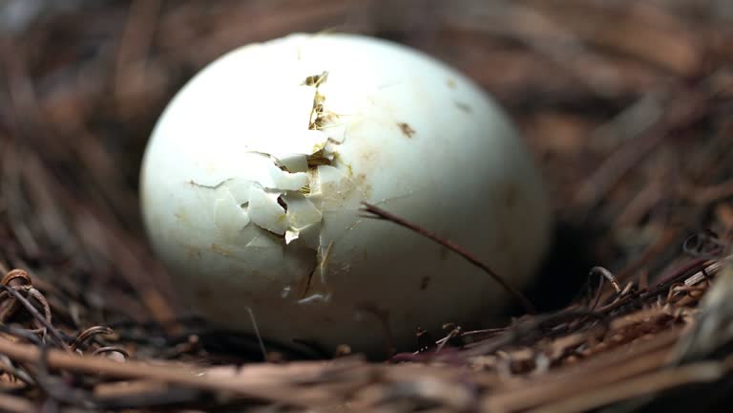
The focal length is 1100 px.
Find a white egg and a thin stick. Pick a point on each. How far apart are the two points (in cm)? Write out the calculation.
White egg: pixel (313, 181), depth ≈ 14.8 cm
Thin stick: pixel (453, 249), depth ≈ 14.9 cm
Offset across the image ≈ 2.1 cm
Depth offset = 14.9 − 14.8 = 0.1 cm
Total distance = √(offset across the image² + depth offset²) = √(2.1² + 0.1²) = 2.1 cm
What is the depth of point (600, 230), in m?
0.198
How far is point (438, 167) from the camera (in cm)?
15.3
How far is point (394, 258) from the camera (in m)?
0.151
